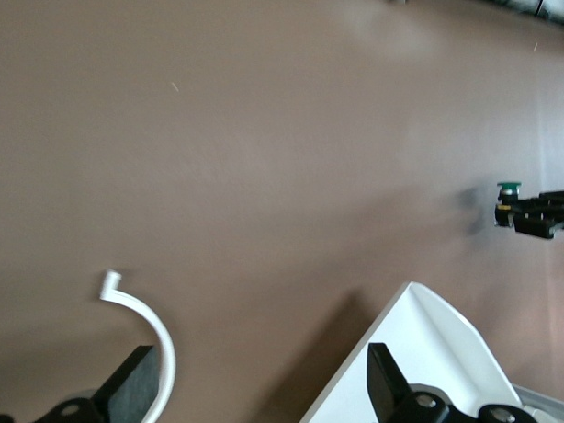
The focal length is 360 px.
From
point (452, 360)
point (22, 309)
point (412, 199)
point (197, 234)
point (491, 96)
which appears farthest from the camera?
point (491, 96)

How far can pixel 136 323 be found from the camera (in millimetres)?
354

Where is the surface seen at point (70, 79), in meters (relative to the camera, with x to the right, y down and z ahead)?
(-0.196, -0.122, 0.331)

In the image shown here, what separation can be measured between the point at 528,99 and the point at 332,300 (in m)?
0.617

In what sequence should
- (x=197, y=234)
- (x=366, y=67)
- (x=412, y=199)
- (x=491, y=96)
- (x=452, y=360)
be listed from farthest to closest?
1. (x=491, y=96)
2. (x=412, y=199)
3. (x=366, y=67)
4. (x=452, y=360)
5. (x=197, y=234)

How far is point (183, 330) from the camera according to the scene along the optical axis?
0.376 meters

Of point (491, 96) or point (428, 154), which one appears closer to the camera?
point (428, 154)

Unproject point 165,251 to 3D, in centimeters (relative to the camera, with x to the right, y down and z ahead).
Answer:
(-12.0, 4.2, 37.0)

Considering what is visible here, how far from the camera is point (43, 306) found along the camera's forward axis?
317mm

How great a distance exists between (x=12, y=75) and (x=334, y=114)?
349 mm

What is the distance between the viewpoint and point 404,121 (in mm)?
544

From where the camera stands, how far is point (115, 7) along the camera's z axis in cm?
35.0

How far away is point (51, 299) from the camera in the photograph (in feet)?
1.051

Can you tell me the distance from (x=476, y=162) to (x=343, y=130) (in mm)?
305

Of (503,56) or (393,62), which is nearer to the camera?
(393,62)

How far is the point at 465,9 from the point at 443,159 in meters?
0.277

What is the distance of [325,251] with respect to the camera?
1.538ft

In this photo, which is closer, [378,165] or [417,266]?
[378,165]

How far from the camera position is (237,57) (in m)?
0.413

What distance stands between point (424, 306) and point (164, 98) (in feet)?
1.264

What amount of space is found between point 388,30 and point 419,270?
0.369 meters

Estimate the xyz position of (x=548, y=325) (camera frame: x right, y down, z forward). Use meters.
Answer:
(0.582, 0.247, 0.758)

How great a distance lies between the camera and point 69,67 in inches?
13.02
